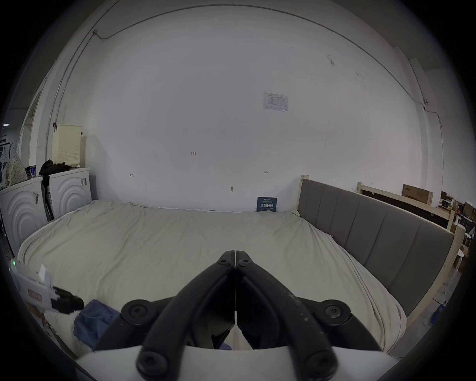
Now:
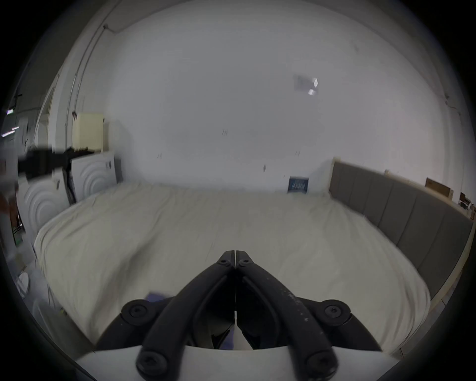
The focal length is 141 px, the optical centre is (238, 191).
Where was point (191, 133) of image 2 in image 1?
[162, 153]
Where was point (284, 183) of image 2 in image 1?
[252, 203]
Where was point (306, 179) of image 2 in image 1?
[275, 199]
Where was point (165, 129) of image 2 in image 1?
[138, 148]
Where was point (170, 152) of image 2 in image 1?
[142, 172]
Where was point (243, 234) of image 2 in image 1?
[202, 258]
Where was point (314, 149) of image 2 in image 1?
[282, 168]
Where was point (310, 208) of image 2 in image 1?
[274, 229]
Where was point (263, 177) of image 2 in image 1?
[231, 198]
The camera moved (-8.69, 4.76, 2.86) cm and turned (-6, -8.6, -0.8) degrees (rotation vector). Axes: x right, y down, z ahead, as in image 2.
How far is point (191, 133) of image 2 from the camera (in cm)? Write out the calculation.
Same point in image 1: (162, 153)
Lens distortion: too large to triangulate
Estimated depth ≈ 110.8 cm
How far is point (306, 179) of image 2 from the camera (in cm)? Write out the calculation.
Same point in image 1: (275, 199)
Lens distortion: too large to triangulate
Estimated depth ≈ 113.6 cm
